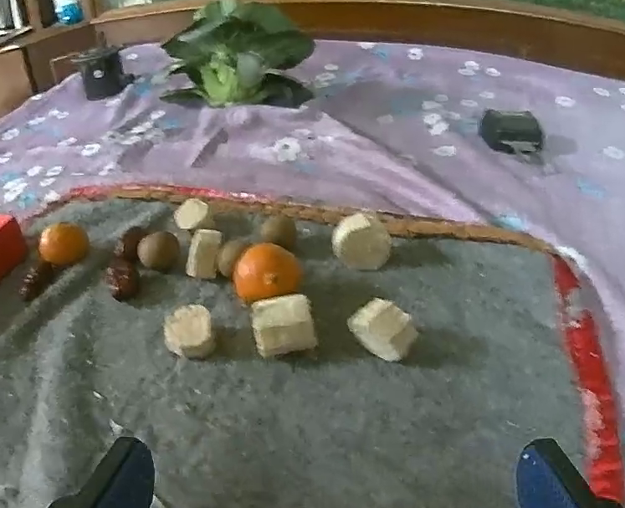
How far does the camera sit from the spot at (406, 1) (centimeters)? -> about 119.0 centimeters
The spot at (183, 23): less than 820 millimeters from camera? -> no
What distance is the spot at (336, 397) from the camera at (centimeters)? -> about 22.6 centimeters
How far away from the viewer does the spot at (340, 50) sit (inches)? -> about 26.9 inches
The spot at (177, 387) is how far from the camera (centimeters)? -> about 23.4 centimeters
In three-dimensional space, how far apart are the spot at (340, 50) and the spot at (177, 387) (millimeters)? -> about 577 millimeters
